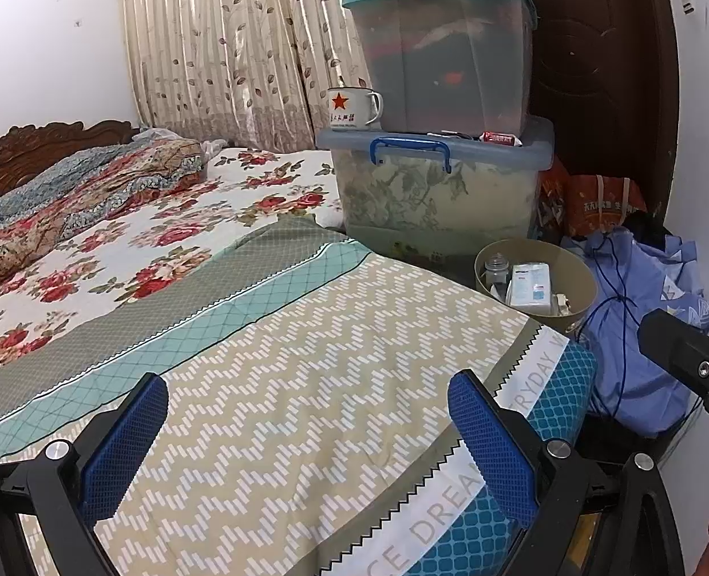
Distance from the spot at pixel (x=63, y=350) to the spot at pixel (x=354, y=428), in millimeters?
459 mm
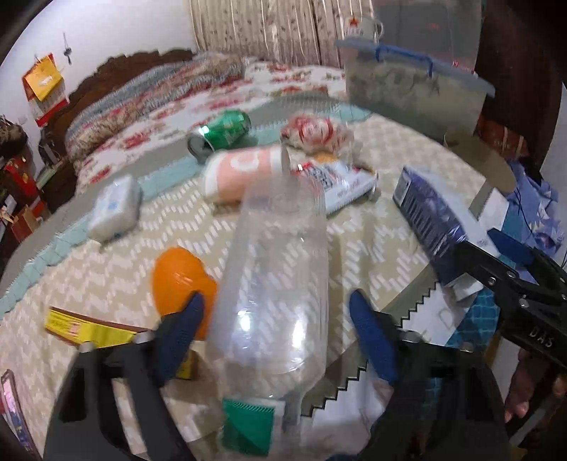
Distance from the spot at pixel (x=228, y=217) to the spot at pixel (x=196, y=195), in millimeters?
66 mm
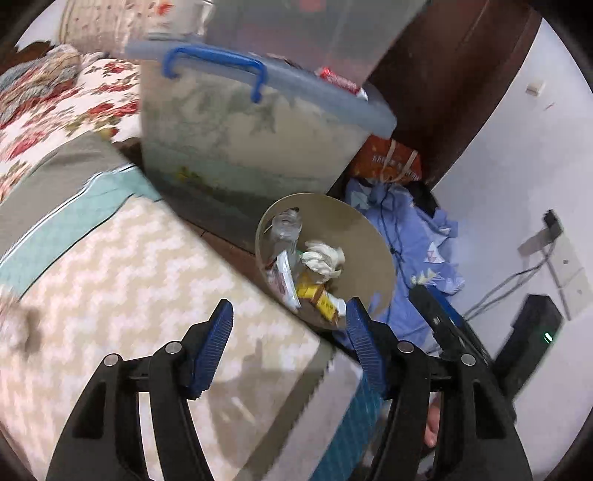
Distance from the spot at pixel (x=371, y=208) to the spot at pixel (x=219, y=429), in millimeters?
653 mm
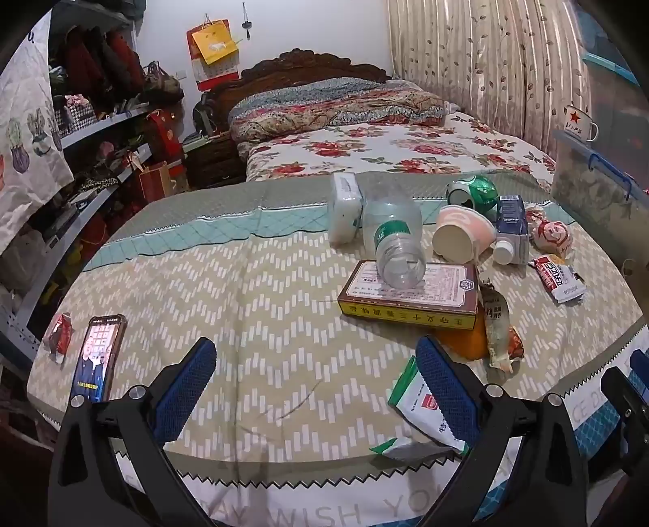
Distance from the spot at pixel (x=161, y=279) to the spot at pixel (x=400, y=420), in millimeters?
326 mm
